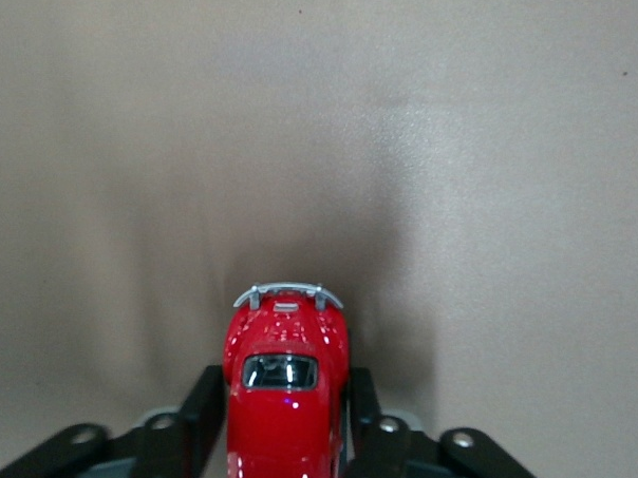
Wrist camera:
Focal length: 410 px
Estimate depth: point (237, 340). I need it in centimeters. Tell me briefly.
The estimated depth of point (237, 340) from the camera is 13.8 centimeters.

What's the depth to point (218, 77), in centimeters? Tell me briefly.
Relative to the camera, point (218, 77) sits at a depth of 15.0 centimeters.

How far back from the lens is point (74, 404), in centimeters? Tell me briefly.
The depth of point (74, 404) is 16.6 centimeters.

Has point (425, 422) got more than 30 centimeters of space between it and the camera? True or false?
False

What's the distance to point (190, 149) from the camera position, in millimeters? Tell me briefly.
Point (190, 149) appears at a camera distance of 153 millimeters.

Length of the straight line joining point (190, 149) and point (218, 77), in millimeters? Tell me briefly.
A string stretched from point (190, 149) to point (218, 77) would measure 28 millimeters.

